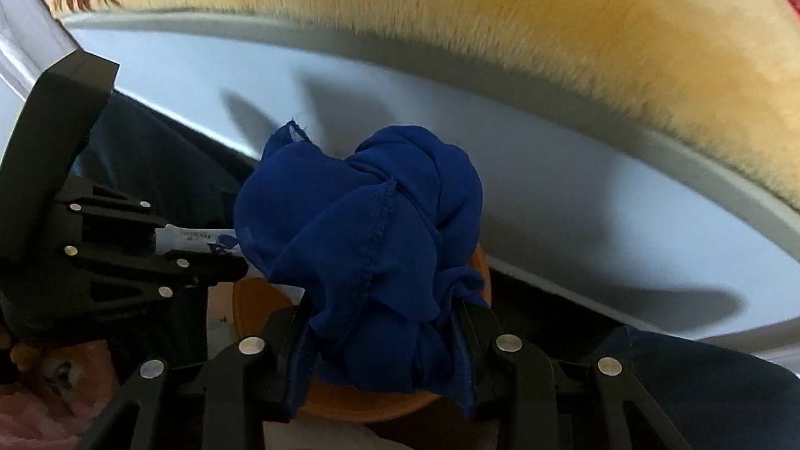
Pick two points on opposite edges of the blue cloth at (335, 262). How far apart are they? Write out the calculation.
Actual span ≈ 7.5 cm
Edges: (248, 259), (470, 268)
Apparent span = √((470 − 248)² + (268 − 259)²) = 222 px
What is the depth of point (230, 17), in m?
0.195
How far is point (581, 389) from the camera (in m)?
0.063
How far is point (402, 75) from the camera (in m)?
0.213
